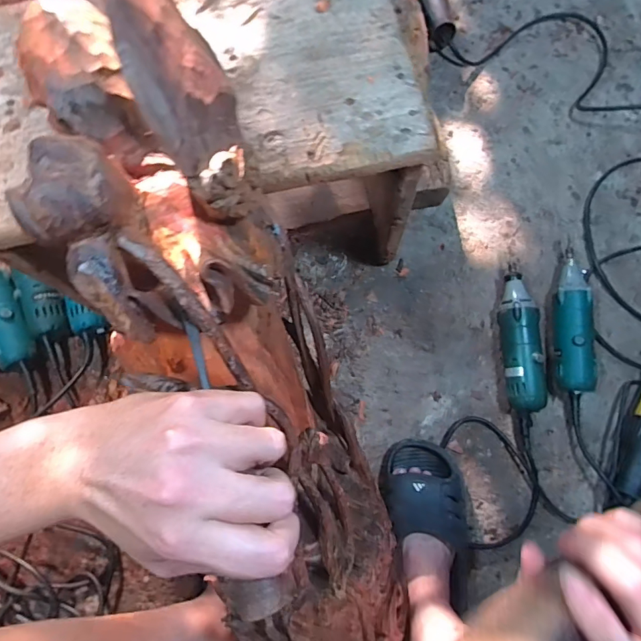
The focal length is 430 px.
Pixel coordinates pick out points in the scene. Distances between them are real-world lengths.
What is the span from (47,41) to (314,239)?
45.3cm

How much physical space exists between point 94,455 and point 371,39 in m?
0.412

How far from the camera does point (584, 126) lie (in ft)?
2.282

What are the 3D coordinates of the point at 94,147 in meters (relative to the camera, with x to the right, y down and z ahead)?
(-0.111, -0.085, 0.223)

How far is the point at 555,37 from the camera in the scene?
734 mm

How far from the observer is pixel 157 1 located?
0.240 meters

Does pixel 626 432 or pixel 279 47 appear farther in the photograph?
pixel 626 432

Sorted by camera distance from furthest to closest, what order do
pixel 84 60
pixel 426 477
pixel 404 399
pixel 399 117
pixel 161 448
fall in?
pixel 404 399 > pixel 426 477 > pixel 399 117 > pixel 84 60 > pixel 161 448

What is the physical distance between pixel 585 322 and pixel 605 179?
10.09 inches

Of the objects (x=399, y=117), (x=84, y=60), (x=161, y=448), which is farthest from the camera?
(x=399, y=117)

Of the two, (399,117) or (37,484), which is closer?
(37,484)

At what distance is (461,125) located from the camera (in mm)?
715

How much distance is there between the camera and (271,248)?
0.339 meters

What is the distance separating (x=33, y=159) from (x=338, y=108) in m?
0.259

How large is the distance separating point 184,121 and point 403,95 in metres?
0.238

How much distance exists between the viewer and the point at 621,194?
0.662 meters

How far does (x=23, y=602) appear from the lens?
0.586m

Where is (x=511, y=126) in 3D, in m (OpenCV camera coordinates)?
(0.317, -0.321, 0.707)

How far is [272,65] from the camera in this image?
409mm

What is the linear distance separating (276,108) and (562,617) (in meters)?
0.418

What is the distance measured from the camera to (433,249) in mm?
674

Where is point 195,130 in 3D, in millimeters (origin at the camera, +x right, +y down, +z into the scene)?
(-67, -104, 243)

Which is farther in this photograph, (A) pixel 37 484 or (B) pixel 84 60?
(B) pixel 84 60
